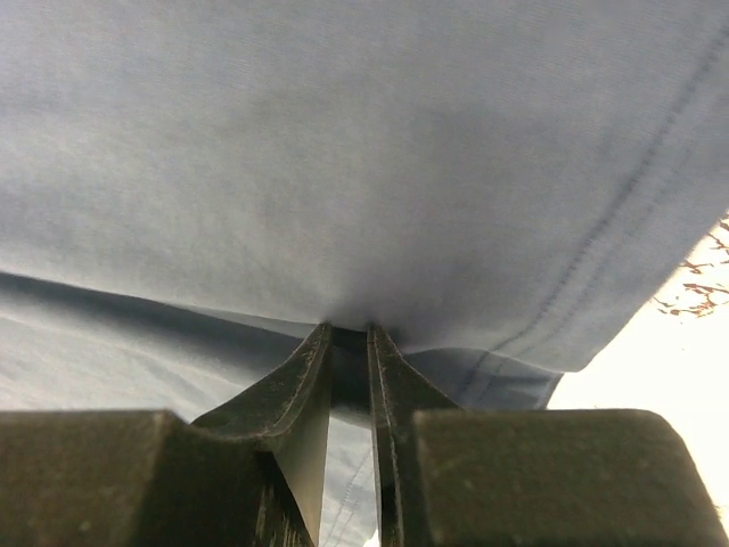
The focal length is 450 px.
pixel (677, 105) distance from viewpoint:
9.1 centimetres
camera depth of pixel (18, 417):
3.5 centimetres
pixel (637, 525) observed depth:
2.9 centimetres
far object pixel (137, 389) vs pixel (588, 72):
pixel (137, 389)
